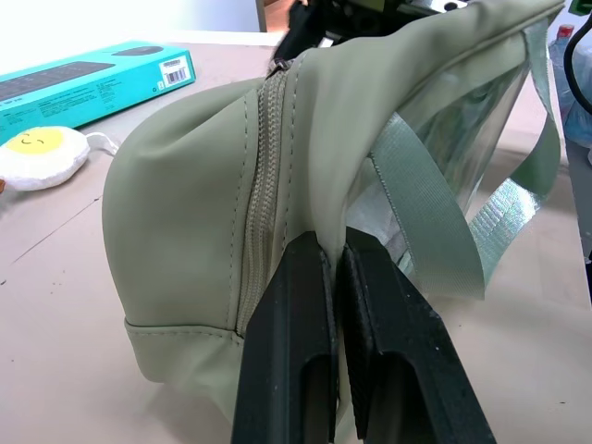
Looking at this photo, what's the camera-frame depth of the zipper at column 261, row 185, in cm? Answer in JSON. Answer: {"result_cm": 9.7}
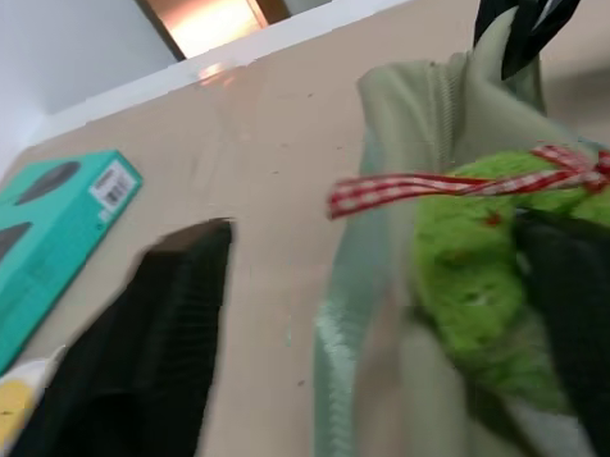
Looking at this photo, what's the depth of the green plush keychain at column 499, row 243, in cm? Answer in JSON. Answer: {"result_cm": 9.9}
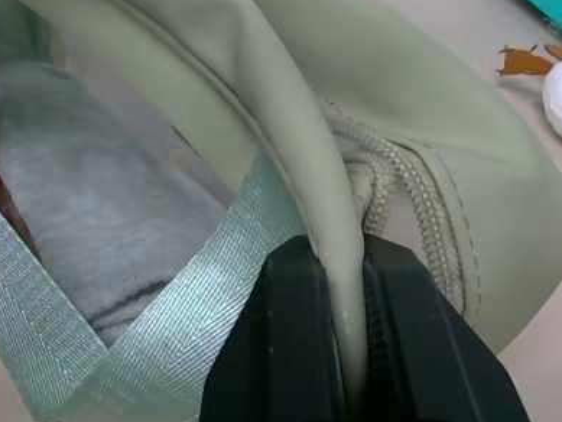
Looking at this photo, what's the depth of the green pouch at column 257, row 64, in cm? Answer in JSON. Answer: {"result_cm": 9.7}
